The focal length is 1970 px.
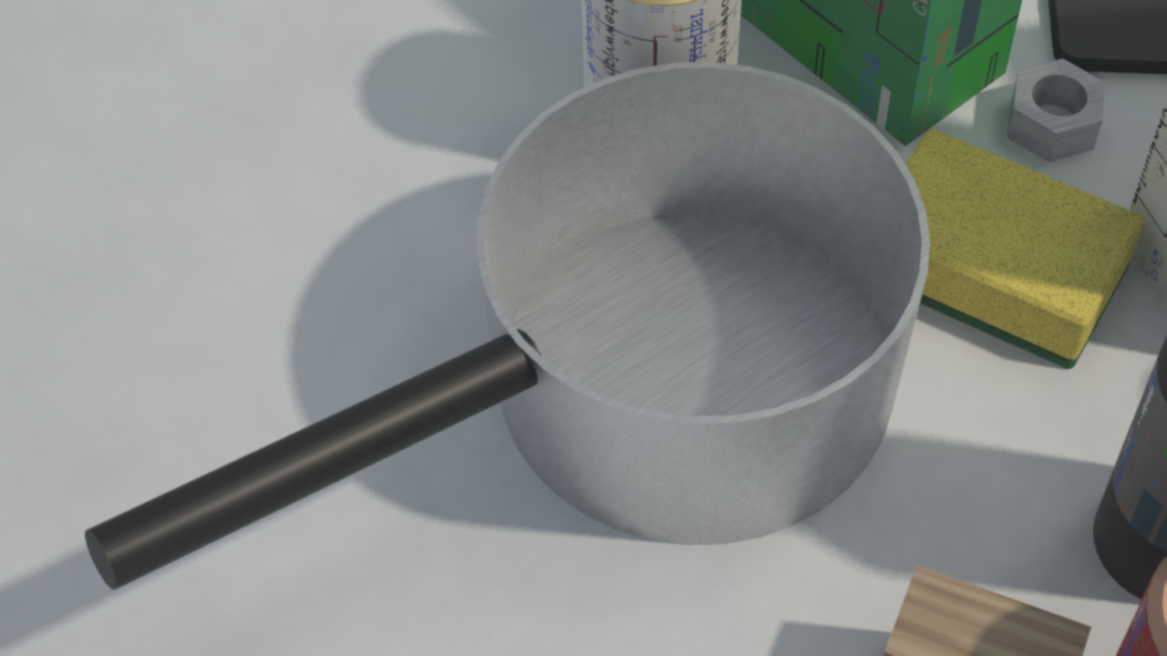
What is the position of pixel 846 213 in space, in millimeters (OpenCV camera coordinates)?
(109, -47, 814)

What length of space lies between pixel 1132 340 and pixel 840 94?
6.96 inches

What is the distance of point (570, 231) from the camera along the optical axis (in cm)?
84.1

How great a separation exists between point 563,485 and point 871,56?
0.795 feet

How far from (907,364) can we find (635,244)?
127mm

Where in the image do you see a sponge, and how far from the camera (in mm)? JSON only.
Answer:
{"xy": [1018, 248], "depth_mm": 808}

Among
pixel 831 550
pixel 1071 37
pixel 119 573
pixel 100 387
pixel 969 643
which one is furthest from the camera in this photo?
pixel 1071 37

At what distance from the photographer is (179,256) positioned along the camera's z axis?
85.9 cm

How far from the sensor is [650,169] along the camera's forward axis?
32.87 inches

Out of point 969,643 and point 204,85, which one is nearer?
point 969,643

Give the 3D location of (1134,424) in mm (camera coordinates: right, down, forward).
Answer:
(198, 35, 708)

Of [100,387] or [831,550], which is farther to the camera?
[100,387]

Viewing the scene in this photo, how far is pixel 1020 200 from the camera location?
0.822m

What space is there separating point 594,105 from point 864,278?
137mm

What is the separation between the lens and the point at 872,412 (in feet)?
2.447

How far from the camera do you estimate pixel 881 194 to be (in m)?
0.781

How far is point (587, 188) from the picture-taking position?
0.827 m

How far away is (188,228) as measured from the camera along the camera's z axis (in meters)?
0.867
